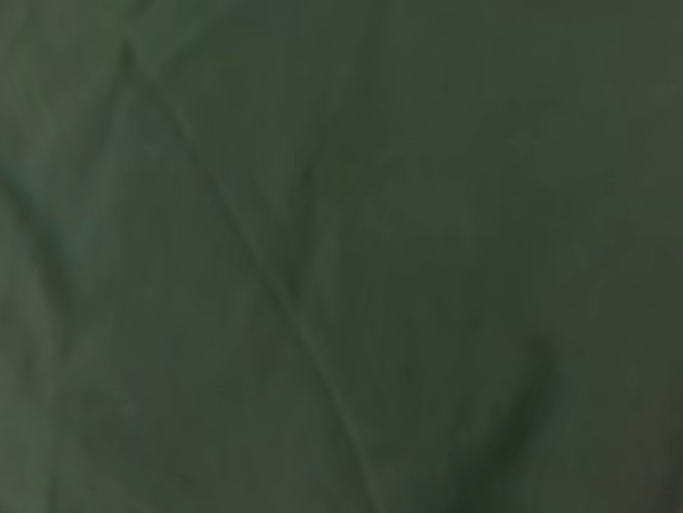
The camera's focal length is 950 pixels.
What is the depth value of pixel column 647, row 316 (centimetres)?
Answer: Looks like 21.1 centimetres.
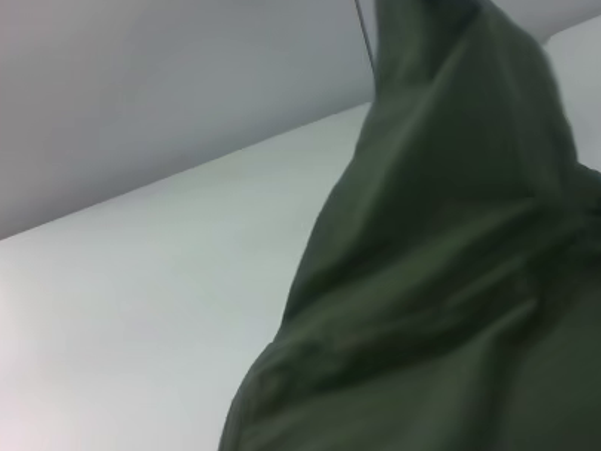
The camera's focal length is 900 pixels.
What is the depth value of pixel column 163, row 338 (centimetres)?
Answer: Looks like 58.0 centimetres.
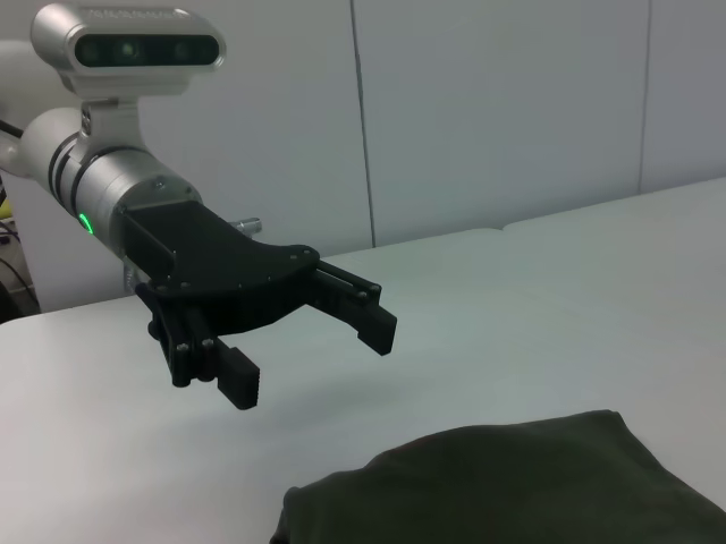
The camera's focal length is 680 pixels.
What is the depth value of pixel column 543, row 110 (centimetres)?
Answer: Looks like 87.1 centimetres.
